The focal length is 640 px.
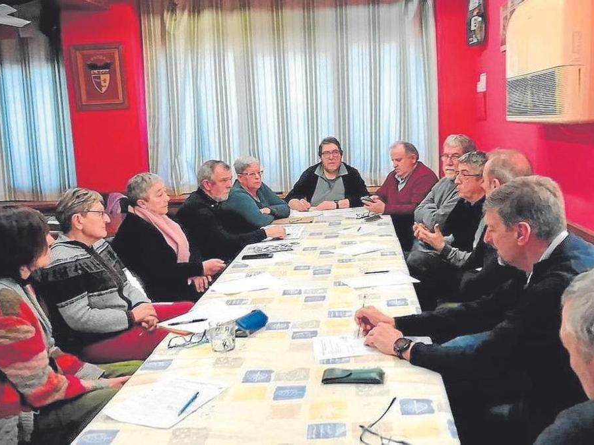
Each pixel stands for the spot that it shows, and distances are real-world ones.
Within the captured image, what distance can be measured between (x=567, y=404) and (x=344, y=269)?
1358 millimetres

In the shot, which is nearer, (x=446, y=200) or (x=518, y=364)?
(x=518, y=364)

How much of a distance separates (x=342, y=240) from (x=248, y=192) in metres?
0.99

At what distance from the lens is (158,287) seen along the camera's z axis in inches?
131

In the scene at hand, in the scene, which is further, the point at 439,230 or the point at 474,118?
the point at 474,118

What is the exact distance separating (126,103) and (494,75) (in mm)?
2929

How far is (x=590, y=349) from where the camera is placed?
1054mm

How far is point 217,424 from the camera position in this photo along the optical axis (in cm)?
143

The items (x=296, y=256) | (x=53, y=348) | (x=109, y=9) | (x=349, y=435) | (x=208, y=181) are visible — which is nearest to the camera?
(x=349, y=435)

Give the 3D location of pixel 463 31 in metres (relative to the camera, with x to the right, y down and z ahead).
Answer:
(1.35, -1.54, 5.14)

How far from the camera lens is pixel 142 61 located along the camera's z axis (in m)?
5.39

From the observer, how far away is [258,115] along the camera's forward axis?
5.42m

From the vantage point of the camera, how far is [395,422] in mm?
1385

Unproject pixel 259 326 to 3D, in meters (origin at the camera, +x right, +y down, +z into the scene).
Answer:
(-0.12, 0.34, 2.07)

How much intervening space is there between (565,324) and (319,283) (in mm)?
1568

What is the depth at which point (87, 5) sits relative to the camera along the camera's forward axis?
16.4 ft

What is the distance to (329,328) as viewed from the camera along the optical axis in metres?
2.07

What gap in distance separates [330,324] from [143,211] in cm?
152

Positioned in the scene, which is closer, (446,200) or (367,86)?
(446,200)

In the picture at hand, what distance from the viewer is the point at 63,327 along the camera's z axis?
249 cm

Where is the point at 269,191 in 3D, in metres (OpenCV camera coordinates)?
(-0.20, -0.23, 4.69)

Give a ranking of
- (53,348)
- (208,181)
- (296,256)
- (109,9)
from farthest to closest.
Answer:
(109,9), (208,181), (296,256), (53,348)

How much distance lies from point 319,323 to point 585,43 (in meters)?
1.62
